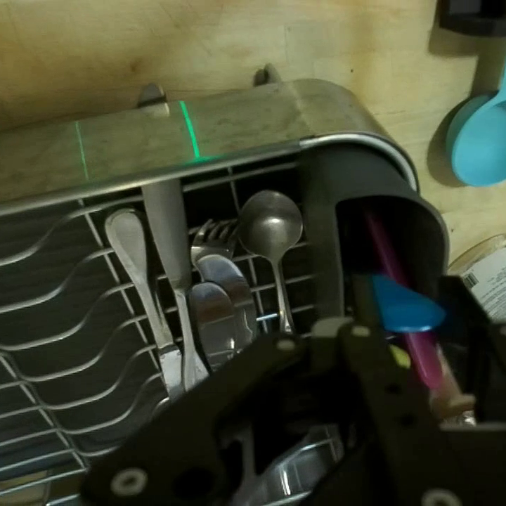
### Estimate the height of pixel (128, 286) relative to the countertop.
around 5.1 centimeters

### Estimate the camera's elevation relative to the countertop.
around 31.9 centimeters

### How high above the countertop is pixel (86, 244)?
around 5.2 centimeters

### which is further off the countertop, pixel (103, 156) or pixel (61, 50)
pixel (103, 156)

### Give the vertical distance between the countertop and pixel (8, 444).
around 4.7 centimeters

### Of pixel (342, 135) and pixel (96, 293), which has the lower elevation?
pixel (96, 293)

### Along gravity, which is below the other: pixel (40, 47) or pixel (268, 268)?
pixel (40, 47)

